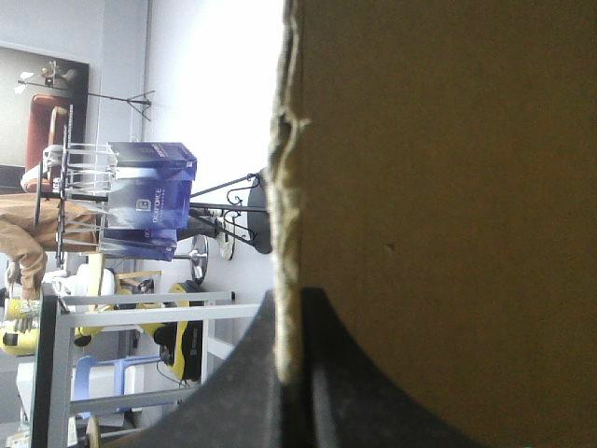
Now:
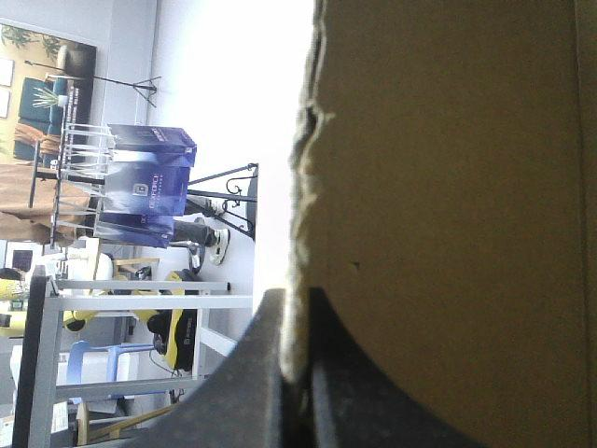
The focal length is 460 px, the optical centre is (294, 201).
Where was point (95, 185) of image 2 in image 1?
[98, 202]
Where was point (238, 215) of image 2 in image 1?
[239, 225]
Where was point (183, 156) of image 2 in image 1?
[184, 170]
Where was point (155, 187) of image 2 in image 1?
[158, 201]
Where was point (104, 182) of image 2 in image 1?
[107, 199]
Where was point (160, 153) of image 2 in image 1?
[162, 168]
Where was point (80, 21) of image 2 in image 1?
[72, 38]
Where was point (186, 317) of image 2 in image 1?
[191, 328]
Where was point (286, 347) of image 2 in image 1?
moved
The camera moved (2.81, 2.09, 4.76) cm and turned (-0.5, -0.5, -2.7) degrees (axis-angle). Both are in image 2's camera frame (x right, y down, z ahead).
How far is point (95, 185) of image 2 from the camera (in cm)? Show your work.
In image 1: (98, 202)
Lens distortion: small
Without the rotation = (98, 202) rotated by (0.5, 0.5, 2.7) degrees = (103, 189)
Parallax in x = 103 - 95 = 8 px, too small to triangulate
Depth by eye ~ 282.3 cm
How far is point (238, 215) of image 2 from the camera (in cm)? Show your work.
In image 1: (239, 225)
Lens distortion: small
Without the rotation = (239, 225) rotated by (0.5, 0.5, 2.7) degrees = (242, 218)
Parallax in x = 242 - 238 = 4 px, too small to triangulate
Depth by eye ~ 353.3 cm
